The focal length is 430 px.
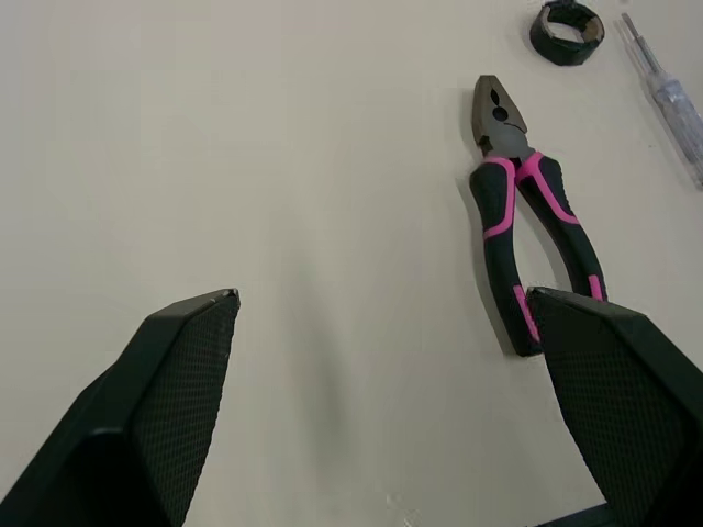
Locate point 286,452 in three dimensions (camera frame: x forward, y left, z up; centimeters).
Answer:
(17.5, 2.6, -7.7)

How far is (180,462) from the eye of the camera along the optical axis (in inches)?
2.72

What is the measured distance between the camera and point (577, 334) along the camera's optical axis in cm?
8.1

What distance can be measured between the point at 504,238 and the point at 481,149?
5.6cm

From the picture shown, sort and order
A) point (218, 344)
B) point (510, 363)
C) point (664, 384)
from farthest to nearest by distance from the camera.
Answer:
1. point (510, 363)
2. point (218, 344)
3. point (664, 384)

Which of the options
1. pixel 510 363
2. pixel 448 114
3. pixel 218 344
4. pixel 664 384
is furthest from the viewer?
pixel 448 114

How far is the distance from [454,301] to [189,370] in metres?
0.147

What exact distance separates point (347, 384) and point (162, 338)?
0.126 meters

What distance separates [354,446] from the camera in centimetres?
17.8

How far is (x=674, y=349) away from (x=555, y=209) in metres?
0.153

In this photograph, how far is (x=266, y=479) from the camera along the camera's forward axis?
171 millimetres

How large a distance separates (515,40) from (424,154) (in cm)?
10.9

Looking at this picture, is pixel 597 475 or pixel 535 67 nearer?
pixel 597 475

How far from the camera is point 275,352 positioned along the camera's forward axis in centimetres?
18.7

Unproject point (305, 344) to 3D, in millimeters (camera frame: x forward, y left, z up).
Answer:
(189, 20, -35)

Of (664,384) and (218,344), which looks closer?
(664,384)

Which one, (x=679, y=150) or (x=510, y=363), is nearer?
(x=510, y=363)

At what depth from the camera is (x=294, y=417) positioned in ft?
0.589

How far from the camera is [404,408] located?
0.184m

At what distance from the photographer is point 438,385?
18.7 cm

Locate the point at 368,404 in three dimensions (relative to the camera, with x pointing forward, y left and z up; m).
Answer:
(0.183, -0.008, -0.060)

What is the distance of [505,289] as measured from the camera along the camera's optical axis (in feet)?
0.638

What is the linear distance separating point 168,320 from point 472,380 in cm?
14.8
